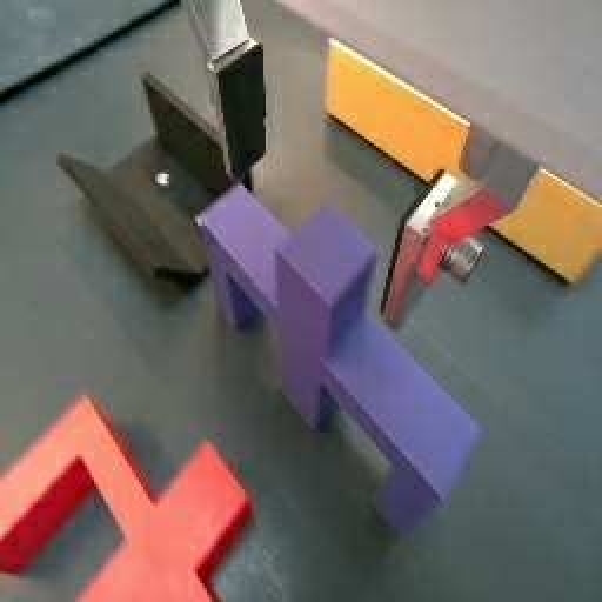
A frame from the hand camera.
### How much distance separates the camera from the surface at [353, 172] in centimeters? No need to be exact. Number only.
31

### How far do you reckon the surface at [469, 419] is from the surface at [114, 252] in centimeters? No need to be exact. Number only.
25

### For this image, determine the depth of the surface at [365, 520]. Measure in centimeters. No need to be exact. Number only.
20

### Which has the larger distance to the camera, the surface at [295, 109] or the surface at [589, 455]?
surface at [295, 109]

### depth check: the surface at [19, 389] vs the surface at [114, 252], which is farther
surface at [114, 252]

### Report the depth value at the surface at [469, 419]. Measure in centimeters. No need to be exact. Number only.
15

